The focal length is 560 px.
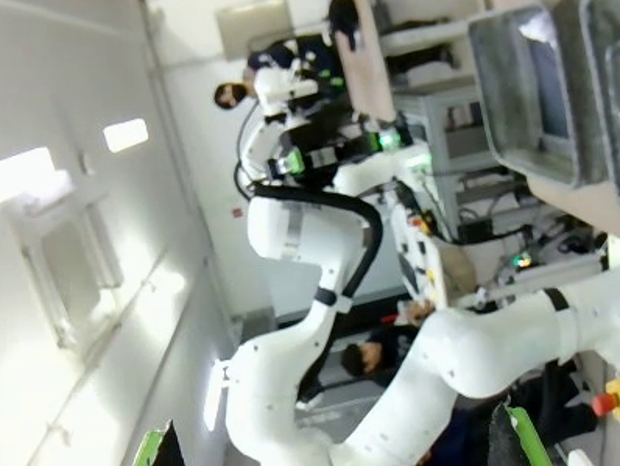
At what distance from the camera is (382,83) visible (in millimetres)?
2106

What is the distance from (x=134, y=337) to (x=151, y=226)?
1.200m

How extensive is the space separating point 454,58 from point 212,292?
326.2 cm

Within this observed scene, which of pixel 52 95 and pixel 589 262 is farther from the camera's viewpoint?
pixel 52 95

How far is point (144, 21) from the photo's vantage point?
569.5cm

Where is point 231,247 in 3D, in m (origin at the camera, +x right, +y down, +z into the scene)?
(-0.853, 0.147, 6.141)

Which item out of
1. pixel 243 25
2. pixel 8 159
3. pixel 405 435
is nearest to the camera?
pixel 405 435

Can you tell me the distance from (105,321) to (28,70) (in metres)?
1.534

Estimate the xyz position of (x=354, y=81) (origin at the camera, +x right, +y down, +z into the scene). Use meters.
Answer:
(0.202, -0.699, 2.567)

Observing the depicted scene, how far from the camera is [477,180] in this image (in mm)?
2336

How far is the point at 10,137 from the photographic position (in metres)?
2.595

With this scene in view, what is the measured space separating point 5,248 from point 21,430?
81.9 cm

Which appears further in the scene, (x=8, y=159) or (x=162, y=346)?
(x=162, y=346)

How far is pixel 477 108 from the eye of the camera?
2.144 meters

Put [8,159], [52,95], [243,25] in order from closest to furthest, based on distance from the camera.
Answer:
[8,159]
[52,95]
[243,25]

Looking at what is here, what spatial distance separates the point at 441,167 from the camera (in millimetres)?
2121

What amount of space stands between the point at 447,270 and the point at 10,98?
236.0 centimetres

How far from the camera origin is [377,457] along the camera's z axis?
0.822m

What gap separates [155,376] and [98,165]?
1448 mm

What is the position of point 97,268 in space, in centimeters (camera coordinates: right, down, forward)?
(-122.3, 19.1, 312.1)

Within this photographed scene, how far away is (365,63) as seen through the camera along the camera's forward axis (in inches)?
88.49

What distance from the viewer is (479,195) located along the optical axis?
229.5 cm

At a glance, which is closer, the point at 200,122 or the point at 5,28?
the point at 5,28
